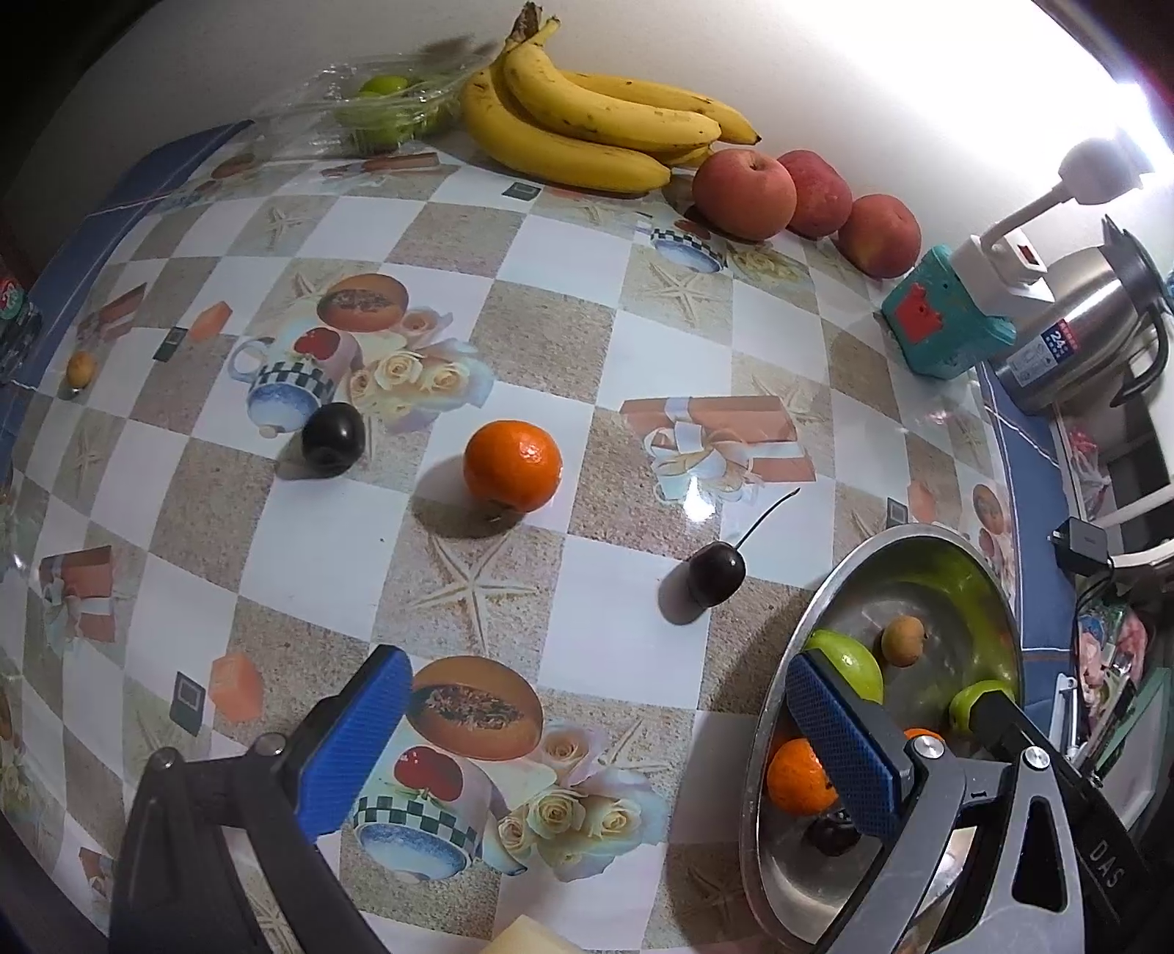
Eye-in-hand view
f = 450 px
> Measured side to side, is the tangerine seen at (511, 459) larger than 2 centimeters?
yes
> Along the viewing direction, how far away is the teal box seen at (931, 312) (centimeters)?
24 centimeters
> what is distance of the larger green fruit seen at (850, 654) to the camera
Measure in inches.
6 inches
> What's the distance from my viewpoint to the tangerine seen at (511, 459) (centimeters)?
15 centimeters
